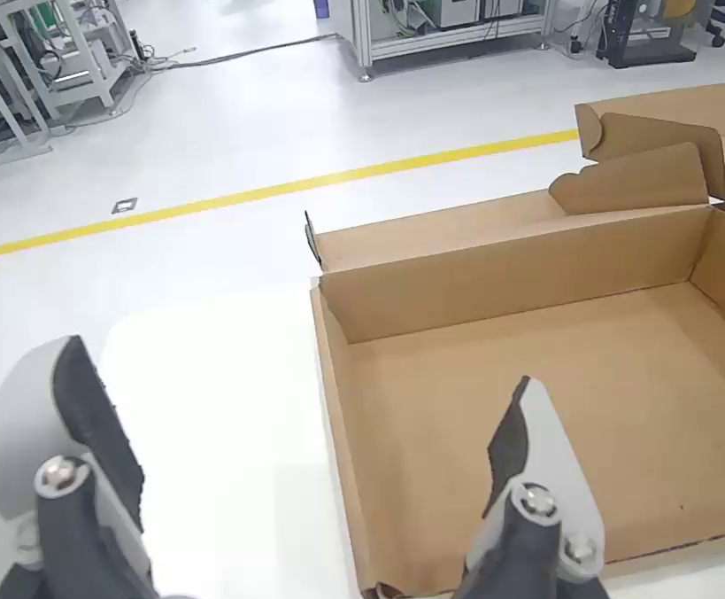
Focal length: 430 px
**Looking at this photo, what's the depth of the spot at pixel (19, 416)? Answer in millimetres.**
It's about 74 millimetres away.

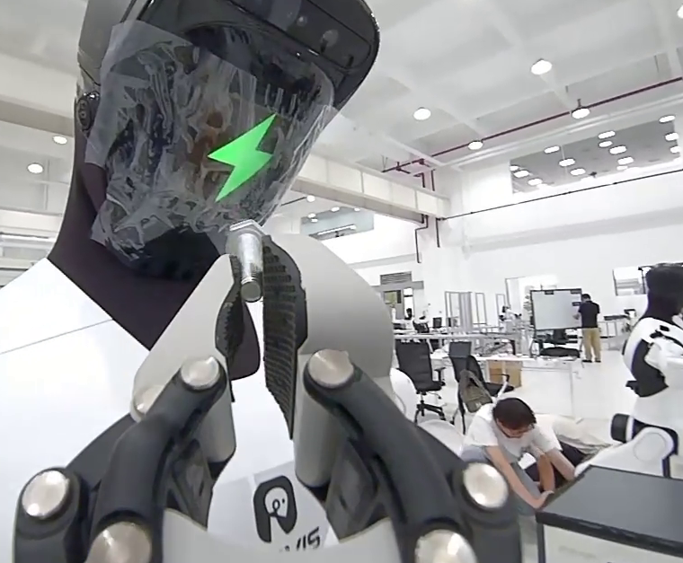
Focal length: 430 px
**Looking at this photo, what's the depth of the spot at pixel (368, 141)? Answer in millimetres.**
It's about 6319 millimetres away.

